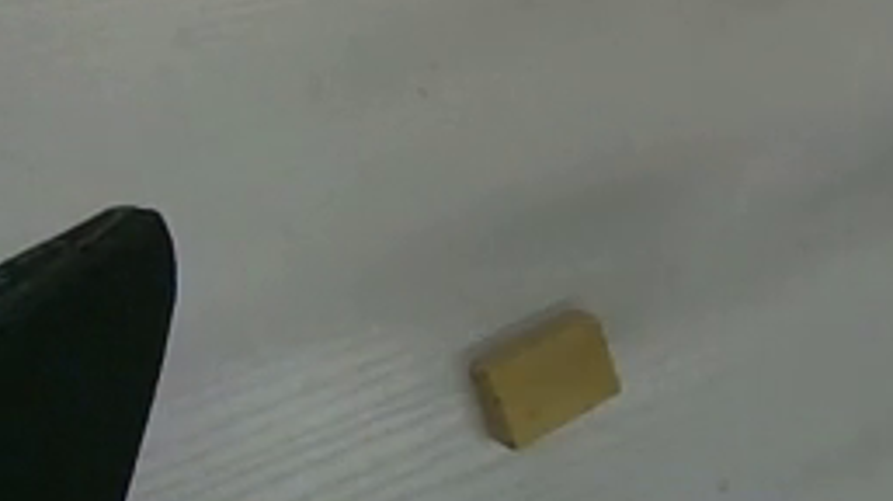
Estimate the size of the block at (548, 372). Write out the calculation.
Real size ≈ 3.5 cm
Endpoints: (478, 408), (605, 344)
Apparent size = √((605 − 478)² + (408 − 344)²) = 142 px
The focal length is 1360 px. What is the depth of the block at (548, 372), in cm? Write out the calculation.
Depth = focal length × real size ÷ apparent size = 1360 × 3.5 ÷ 142 = 33.5 cm
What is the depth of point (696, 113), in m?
0.371
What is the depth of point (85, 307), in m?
0.127
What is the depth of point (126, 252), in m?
0.137
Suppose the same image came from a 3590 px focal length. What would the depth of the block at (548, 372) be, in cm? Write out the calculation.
Depth = focal length × real size ÷ apparent size = 3590 × 3.5 ÷ 142 = 88.5 cm
